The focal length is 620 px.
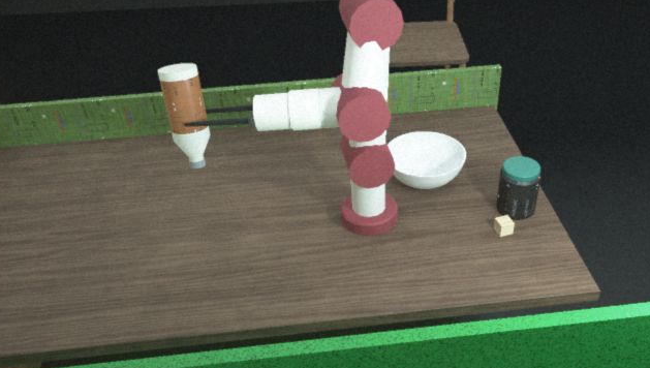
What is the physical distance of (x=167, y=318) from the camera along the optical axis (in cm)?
119.7

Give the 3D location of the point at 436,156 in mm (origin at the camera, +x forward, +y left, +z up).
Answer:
(1535, -279, 69)

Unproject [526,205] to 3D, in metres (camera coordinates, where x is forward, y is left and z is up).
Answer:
(1.321, -0.438, -0.046)

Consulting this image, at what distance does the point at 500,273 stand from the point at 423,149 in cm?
43.1

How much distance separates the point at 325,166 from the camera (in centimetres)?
157.1

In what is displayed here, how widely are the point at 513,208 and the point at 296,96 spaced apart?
54.7 cm

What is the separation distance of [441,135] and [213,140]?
2.039ft

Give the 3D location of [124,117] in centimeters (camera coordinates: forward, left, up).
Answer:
(171.8, 54.1, 18.0)

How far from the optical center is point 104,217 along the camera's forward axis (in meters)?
1.47

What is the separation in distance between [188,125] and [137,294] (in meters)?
0.37

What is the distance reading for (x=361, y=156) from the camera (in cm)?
122.9

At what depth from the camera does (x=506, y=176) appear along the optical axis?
130.5cm

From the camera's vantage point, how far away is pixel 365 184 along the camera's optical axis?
1.27 meters

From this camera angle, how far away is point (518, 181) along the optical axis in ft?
4.24

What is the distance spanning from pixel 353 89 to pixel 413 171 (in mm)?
473

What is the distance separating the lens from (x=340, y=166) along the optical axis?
156.6cm

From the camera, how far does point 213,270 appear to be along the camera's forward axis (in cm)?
129.6

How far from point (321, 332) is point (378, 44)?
120.2 cm
